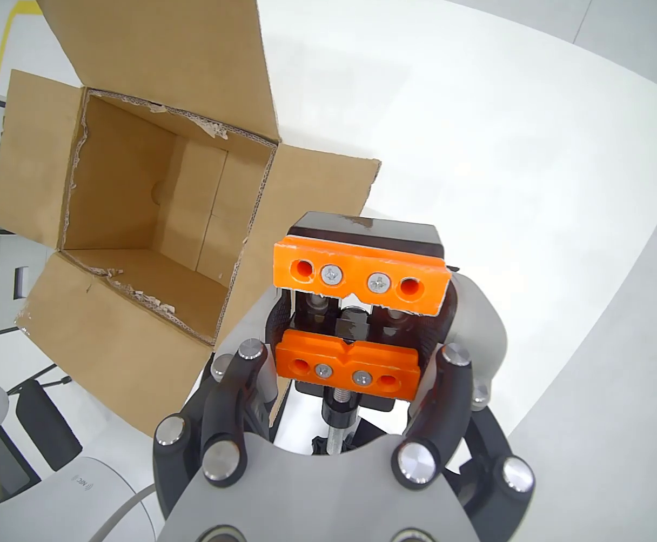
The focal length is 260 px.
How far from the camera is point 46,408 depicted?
1.04m

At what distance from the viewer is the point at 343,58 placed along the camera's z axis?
37.7 cm

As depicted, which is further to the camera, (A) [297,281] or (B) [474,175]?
(B) [474,175]

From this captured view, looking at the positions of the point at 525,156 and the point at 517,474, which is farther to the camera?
the point at 525,156

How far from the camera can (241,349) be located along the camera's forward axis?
9.0 centimetres

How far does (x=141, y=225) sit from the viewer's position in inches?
18.36

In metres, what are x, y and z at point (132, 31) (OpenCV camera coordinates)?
(-0.178, -0.217, 0.216)

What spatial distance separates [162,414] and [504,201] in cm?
48.8

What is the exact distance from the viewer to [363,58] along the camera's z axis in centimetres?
37.0

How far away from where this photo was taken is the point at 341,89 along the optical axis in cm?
38.4

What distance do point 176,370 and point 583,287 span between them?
1.674 feet

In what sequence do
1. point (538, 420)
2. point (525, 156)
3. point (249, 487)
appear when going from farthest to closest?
point (538, 420)
point (525, 156)
point (249, 487)

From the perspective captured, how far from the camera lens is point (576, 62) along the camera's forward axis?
11.81 inches

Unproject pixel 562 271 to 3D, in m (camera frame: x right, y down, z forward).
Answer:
(0.304, 0.003, 0.334)

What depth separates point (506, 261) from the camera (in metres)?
0.35

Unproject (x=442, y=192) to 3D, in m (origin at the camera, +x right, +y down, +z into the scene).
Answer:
(0.158, -0.104, 0.363)

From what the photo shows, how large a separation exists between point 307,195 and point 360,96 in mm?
240

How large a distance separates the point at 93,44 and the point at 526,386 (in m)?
0.67

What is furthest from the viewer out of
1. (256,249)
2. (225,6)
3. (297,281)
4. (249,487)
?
(256,249)

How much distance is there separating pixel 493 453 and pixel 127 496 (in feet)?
1.83

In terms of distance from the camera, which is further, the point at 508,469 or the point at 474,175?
the point at 474,175

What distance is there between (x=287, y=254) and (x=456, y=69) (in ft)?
1.35

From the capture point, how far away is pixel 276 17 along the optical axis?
0.40 m
